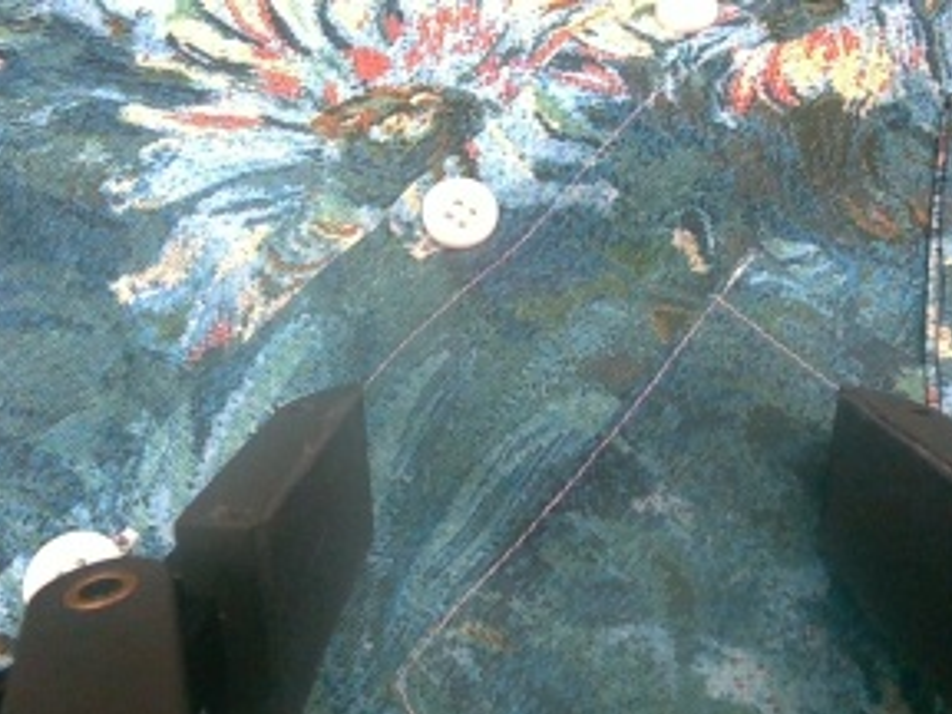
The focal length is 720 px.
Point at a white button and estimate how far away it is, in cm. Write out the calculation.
Location: (461, 213)
Edges: (421, 211), (497, 211)
Apparent span = 497 - 421 = 76 px
Physical span ≈ 1.3 cm
Depth = focal length · physical span / apparent span = 720 · 1.3 / 76 = 12.3 cm
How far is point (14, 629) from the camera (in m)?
0.096
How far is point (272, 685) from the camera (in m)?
0.066
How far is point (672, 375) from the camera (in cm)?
11.0
